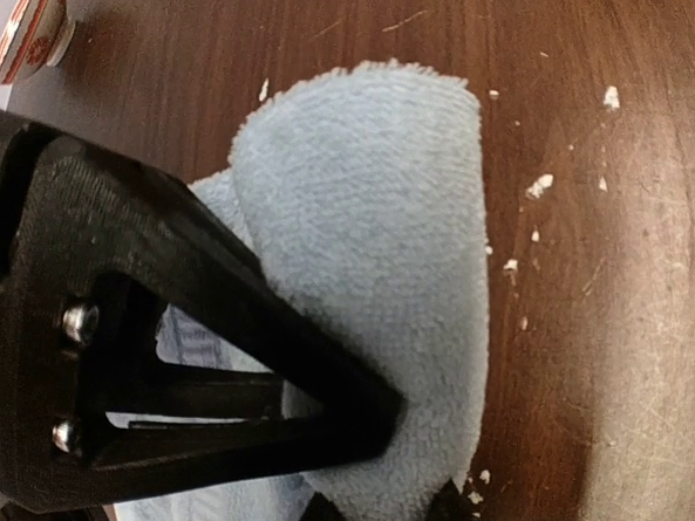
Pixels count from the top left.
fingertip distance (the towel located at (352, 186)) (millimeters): 75
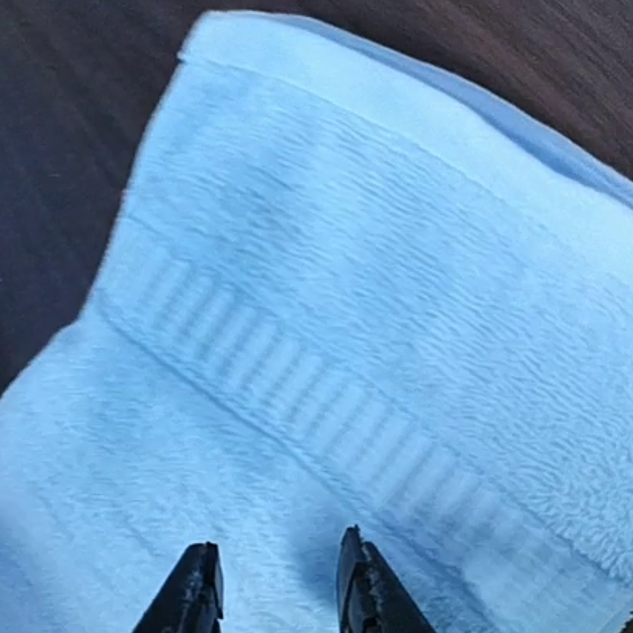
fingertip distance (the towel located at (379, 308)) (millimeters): 56
